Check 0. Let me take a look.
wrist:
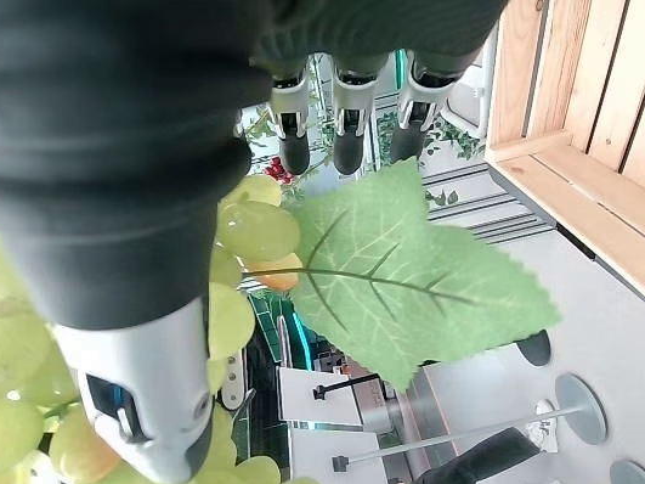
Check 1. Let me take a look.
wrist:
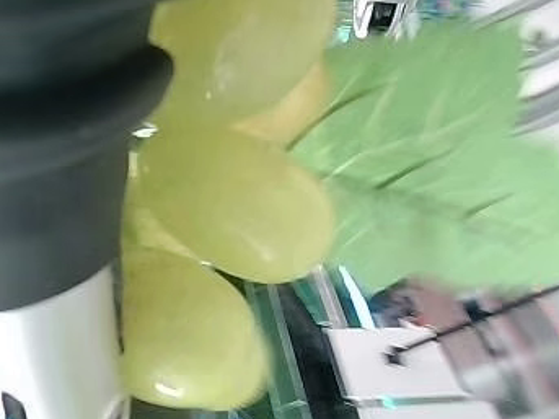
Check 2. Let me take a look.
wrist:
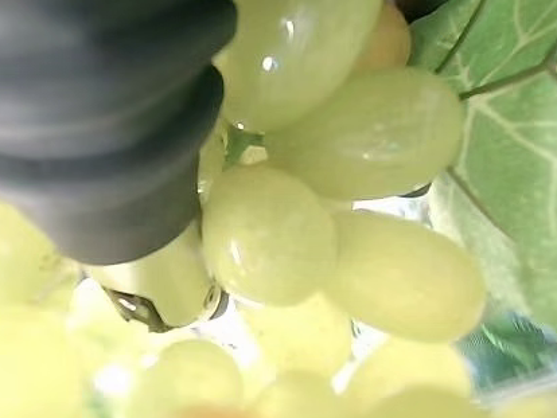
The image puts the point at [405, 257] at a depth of 7.8 cm.
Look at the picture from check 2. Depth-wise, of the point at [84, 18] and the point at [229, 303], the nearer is the point at [84, 18].
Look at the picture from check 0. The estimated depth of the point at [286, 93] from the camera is 15.7 cm.
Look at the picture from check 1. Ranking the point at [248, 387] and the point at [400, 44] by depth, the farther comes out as the point at [400, 44].
